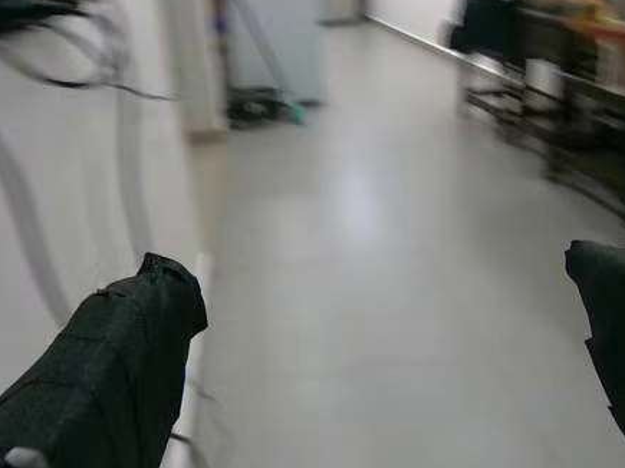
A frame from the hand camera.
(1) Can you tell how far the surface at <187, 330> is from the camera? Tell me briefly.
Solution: It's about 102 mm away.
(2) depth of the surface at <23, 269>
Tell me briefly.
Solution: Roughly 465 mm.
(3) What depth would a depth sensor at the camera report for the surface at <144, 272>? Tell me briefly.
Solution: The surface at <144, 272> sits about 101 mm away.
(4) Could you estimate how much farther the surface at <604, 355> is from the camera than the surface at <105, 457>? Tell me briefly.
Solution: 20 mm farther.
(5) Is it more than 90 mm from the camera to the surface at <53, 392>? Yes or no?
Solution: no
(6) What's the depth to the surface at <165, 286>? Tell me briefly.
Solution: Maybe 95 mm.
